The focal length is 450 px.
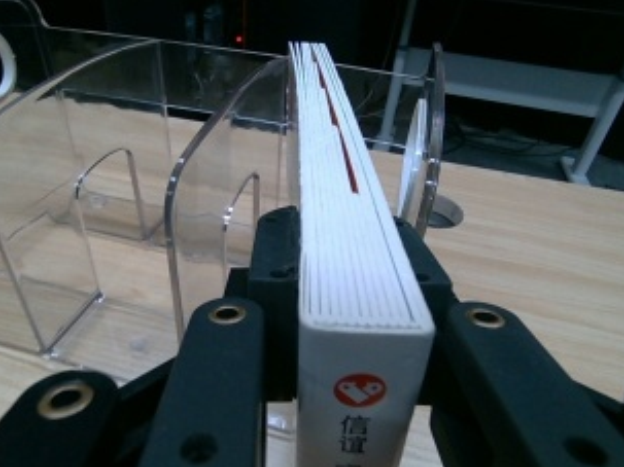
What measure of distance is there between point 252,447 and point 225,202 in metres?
0.156

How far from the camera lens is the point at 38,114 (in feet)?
0.599

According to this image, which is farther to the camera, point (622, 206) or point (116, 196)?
point (622, 206)

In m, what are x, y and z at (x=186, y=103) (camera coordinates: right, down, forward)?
(-0.078, -0.081, 0.275)

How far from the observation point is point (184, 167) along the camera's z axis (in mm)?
147

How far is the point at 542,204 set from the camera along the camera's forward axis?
37.8 cm

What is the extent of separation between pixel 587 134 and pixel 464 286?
5.451 ft

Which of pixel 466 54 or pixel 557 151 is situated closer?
pixel 466 54

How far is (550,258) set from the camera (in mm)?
324

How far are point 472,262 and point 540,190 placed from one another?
0.437 feet

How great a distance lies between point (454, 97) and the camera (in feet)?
5.794

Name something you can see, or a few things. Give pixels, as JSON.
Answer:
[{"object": "clear rack", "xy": [33, 192]}]

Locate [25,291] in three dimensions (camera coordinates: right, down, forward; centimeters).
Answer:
(-12.8, 2.6, 19.4)

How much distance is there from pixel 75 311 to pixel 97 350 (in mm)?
25

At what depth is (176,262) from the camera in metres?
0.155

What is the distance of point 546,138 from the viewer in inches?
72.32

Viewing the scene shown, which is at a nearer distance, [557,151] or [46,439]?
[46,439]

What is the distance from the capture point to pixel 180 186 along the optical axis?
0.479 feet
